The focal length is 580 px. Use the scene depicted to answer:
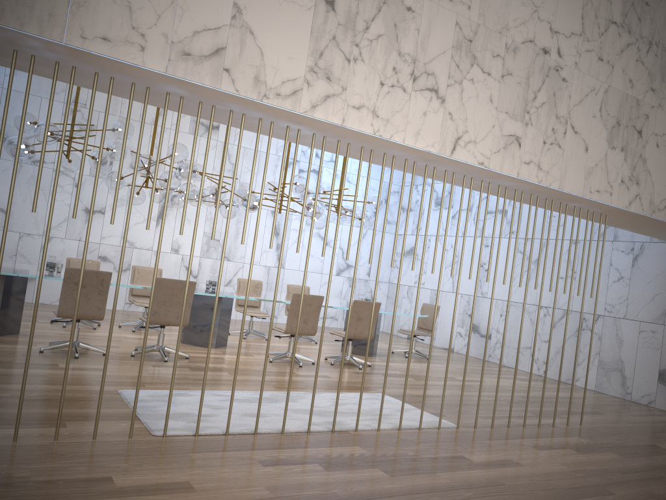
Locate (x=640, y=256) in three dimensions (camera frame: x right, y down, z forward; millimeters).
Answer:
(4893, 98, 9183)

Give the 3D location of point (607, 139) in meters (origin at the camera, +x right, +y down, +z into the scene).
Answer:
(2.95, -1.19, 6.22)

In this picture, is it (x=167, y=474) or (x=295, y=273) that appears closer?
(x=167, y=474)

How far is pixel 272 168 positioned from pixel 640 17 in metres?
8.12

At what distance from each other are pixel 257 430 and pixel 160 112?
8.72 m

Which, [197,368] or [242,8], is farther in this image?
[197,368]

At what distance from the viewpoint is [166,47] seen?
380 centimetres

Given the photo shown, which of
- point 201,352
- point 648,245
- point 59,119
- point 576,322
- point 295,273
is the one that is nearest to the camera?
point 201,352

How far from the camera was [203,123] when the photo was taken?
39.7 feet

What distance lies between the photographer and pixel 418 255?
13887 mm

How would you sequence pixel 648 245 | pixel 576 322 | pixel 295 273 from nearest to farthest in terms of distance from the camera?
pixel 648 245 → pixel 576 322 → pixel 295 273

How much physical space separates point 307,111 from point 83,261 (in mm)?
1922

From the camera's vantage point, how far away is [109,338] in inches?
156

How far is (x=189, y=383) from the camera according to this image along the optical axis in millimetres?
5966

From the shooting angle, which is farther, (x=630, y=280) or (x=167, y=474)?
(x=630, y=280)

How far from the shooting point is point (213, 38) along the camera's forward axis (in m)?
3.96

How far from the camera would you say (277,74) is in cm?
422

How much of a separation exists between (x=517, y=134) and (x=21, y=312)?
6344 mm

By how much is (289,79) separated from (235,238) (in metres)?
8.55

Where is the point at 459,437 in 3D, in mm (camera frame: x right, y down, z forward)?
(1174, 1736, 5354)

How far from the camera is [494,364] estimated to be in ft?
36.5

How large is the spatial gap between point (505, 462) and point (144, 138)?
9385 mm

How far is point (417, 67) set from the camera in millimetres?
4869
